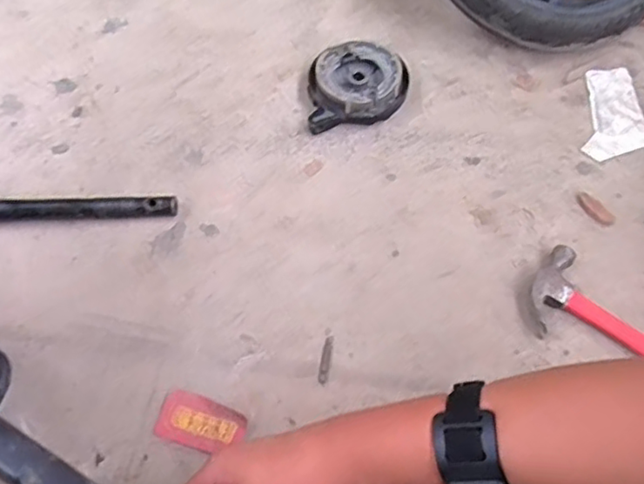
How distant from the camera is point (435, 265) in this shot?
73.3cm

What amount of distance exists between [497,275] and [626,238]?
0.580 ft

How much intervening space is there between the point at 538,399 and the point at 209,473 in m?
0.215

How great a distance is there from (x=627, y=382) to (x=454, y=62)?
64.0cm

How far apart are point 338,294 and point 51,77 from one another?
0.521 meters

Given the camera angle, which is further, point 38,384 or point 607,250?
point 607,250

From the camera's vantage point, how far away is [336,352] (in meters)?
0.679

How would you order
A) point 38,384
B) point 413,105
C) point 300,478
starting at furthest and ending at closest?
point 413,105, point 38,384, point 300,478

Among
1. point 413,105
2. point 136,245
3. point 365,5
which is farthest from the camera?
point 365,5

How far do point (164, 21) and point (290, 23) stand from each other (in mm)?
186

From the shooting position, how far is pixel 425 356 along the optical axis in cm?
67.2

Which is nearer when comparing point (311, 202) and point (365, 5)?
point (311, 202)

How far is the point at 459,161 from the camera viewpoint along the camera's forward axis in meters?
0.807

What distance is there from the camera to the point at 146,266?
732mm

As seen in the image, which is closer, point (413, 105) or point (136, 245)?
point (136, 245)

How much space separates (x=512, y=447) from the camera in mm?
356

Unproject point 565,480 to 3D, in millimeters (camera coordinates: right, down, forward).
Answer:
(134, 131, 347)

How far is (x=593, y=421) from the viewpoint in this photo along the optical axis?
33.4cm

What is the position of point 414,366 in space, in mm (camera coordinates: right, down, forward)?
(98, 132, 667)

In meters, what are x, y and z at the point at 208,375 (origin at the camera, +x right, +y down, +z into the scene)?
(-0.120, 0.141, 0.669)

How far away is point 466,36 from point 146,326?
1.952 ft

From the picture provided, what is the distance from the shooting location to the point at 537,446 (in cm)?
34.8

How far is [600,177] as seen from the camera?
0.807 meters
